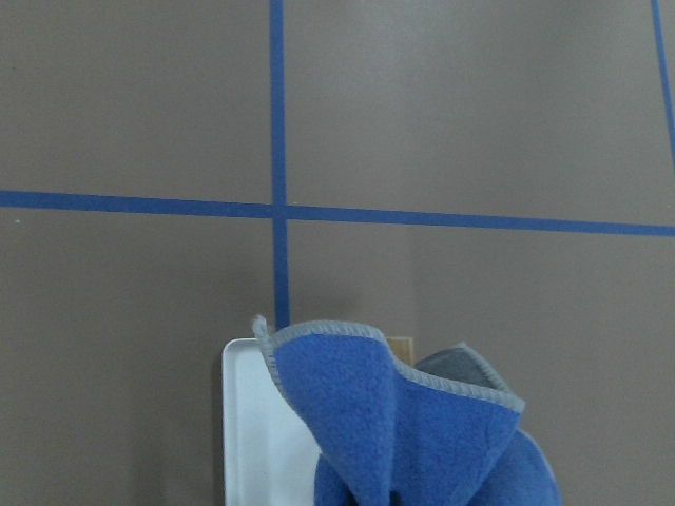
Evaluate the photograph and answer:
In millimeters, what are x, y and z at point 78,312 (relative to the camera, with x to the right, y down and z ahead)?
(-154, 34, 292)

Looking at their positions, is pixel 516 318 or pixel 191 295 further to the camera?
pixel 516 318

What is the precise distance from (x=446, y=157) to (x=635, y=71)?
0.243 meters

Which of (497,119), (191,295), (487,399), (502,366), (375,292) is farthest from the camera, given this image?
(497,119)

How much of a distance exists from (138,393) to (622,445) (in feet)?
1.270

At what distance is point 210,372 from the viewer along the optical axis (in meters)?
0.312

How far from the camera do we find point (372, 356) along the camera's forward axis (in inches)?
6.26

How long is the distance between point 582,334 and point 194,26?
38.6 cm

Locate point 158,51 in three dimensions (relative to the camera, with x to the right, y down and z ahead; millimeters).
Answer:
(-119, -136, 325)

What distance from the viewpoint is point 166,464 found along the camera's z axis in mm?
297

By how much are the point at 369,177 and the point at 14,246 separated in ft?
0.767

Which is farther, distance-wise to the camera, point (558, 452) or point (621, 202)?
point (621, 202)

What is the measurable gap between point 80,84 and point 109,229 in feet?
0.306

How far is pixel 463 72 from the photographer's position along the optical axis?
1.339 feet

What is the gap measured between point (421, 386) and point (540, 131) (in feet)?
1.131

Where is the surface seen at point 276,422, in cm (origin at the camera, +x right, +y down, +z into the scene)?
(-4.0, 11.0, 32.3)

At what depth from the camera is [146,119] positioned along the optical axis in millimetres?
317

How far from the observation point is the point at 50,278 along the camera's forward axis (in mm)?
288

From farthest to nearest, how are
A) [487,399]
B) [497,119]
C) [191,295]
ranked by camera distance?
[497,119] → [191,295] → [487,399]

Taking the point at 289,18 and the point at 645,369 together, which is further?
the point at 645,369

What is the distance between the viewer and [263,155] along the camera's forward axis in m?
0.342

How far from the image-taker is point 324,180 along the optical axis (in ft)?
1.166

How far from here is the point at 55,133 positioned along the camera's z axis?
0.979ft
